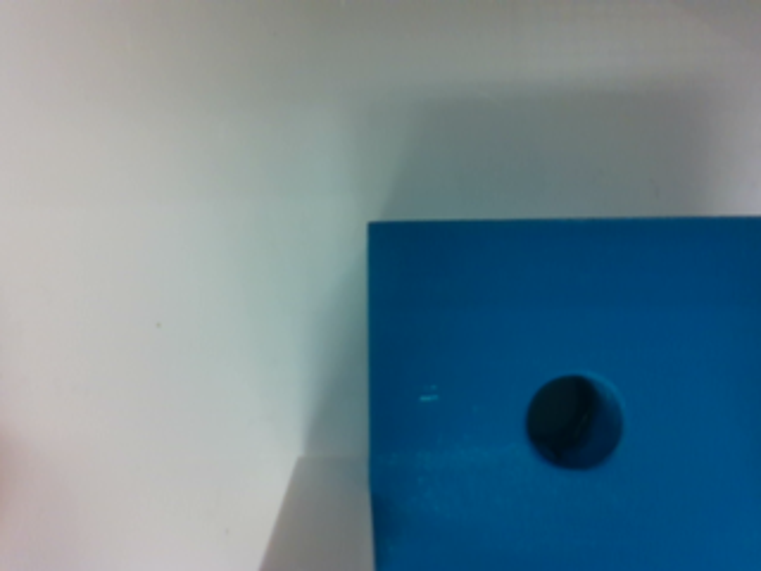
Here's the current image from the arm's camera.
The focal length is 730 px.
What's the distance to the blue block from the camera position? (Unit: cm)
It's about 12.3 cm away.

